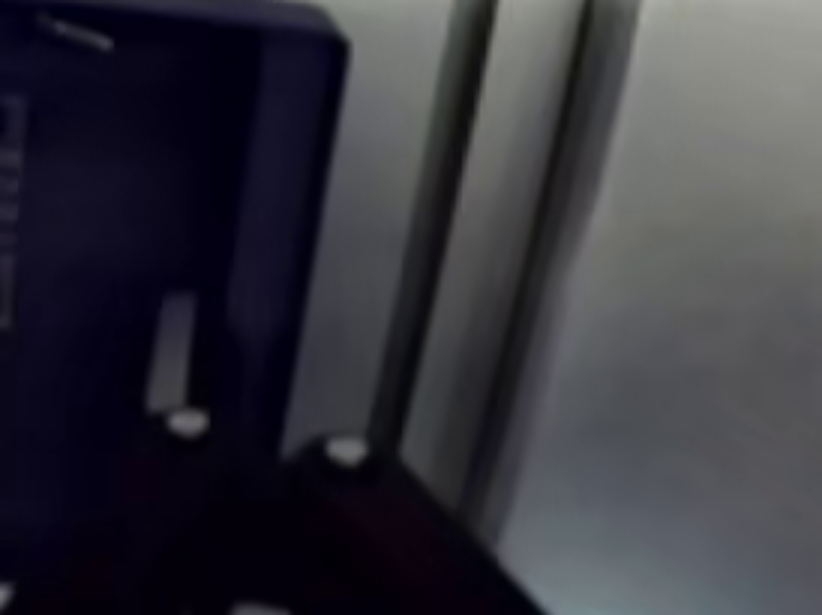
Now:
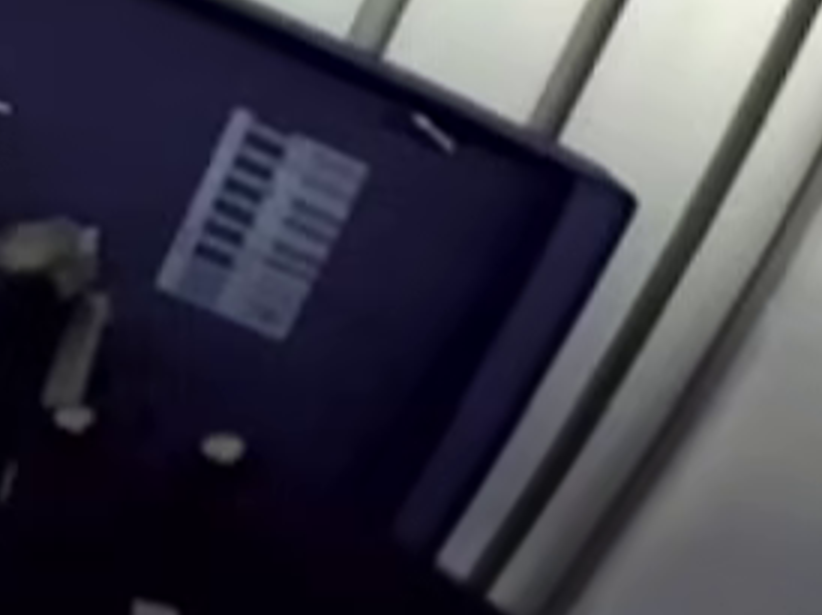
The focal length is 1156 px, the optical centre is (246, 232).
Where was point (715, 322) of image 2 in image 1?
[539, 145]
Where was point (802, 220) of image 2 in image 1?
out of view
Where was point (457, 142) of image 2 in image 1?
[111, 36]
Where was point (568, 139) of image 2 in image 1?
out of view
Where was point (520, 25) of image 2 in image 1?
out of view
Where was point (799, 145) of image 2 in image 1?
out of view
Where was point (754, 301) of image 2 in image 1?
[579, 107]
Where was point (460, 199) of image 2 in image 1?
[147, 99]
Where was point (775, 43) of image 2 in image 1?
out of view
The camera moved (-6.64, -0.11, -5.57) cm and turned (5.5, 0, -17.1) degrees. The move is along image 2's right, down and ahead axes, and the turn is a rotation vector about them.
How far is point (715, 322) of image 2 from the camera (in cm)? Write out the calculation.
Match in image 1: (539, 145)
Lens distortion: too large to triangulate
Depth by eye ≈ 29.7 cm
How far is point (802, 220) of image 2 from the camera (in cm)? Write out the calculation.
Match in image 1: out of view, so can't triangulate
Depth by eye ≈ 28.3 cm
